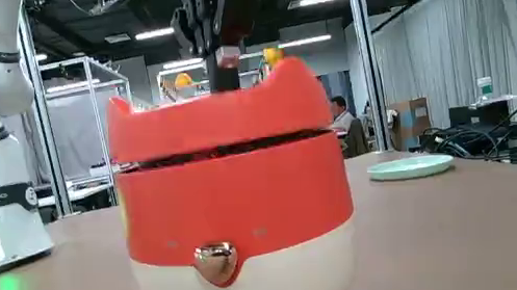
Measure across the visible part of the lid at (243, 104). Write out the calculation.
Physical size ≈ 14.8 cm
Edge pixels: (109, 130), (323, 90)
Apparent size = sqrt((323 - 109)^2 + (130 - 90)^2) = 218 px
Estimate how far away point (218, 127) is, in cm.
23.3
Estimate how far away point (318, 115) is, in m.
0.260
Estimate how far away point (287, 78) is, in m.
0.248
